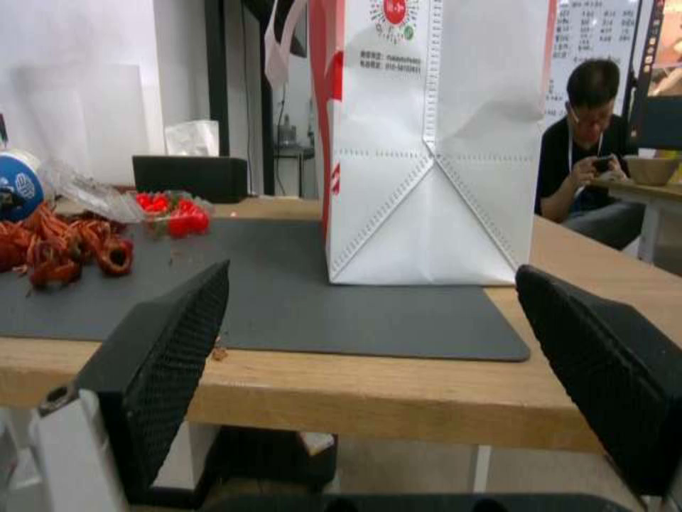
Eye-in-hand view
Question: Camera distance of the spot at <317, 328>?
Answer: 26.1 cm

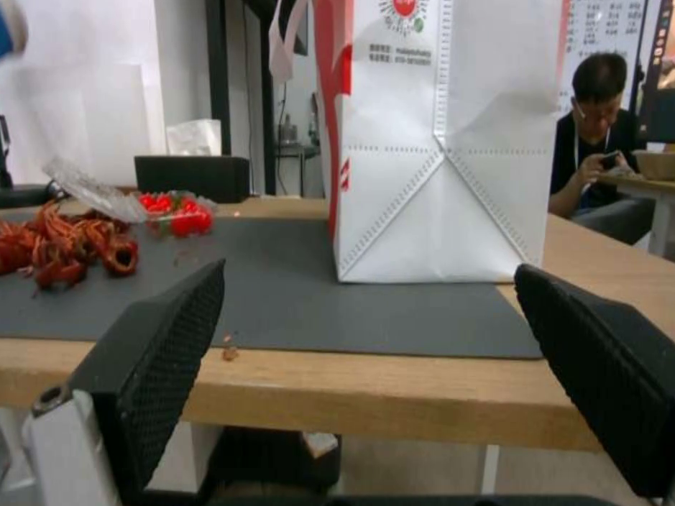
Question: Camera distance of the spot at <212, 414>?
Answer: 20.4 cm

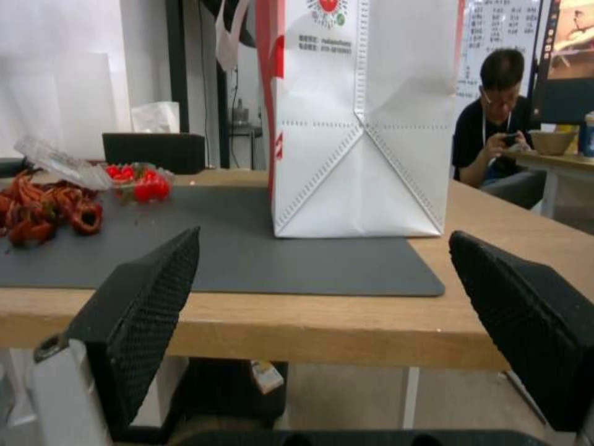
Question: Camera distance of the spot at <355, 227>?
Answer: 34.3 cm

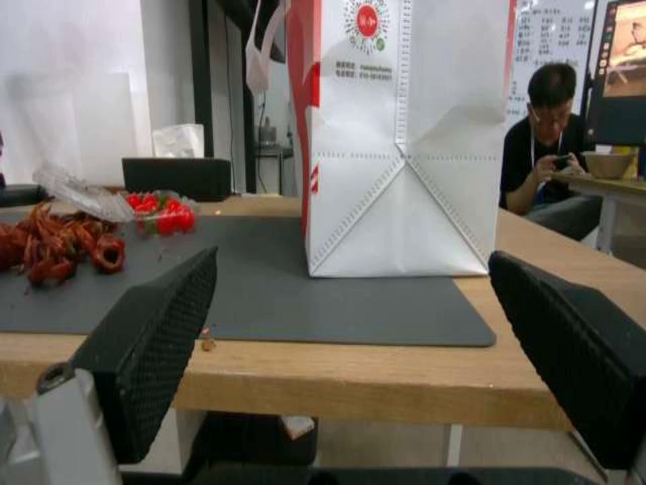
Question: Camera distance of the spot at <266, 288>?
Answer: 32.0 cm

